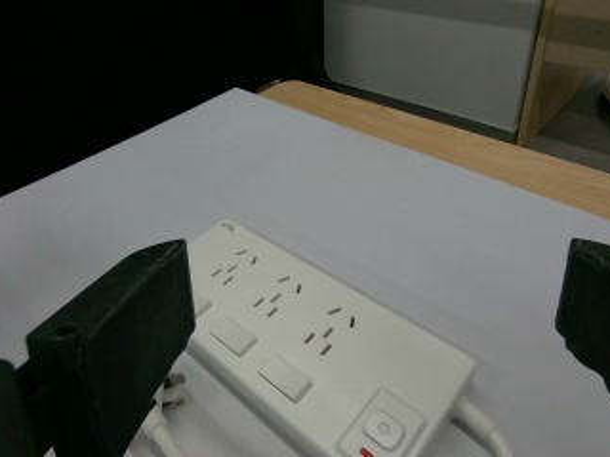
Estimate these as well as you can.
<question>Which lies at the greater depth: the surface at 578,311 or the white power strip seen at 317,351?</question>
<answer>The more distant is the white power strip seen at 317,351.</answer>
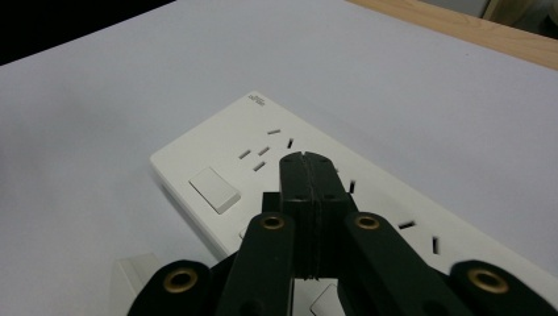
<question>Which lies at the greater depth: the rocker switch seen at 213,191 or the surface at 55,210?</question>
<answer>The more distant is the surface at 55,210.</answer>
